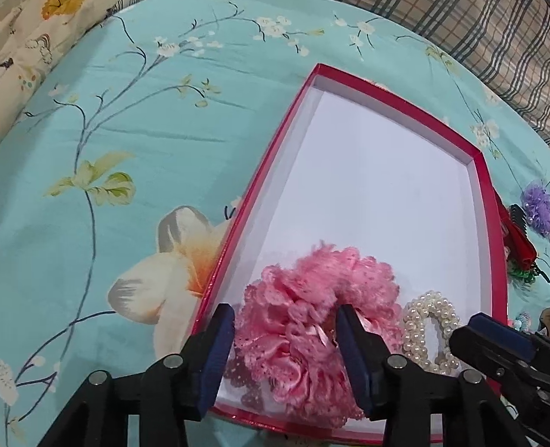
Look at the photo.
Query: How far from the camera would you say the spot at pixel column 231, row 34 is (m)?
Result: ~0.245 m
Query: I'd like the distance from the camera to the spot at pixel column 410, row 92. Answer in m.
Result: ~0.270 m
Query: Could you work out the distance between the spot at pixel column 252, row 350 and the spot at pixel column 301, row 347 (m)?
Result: ~0.021 m
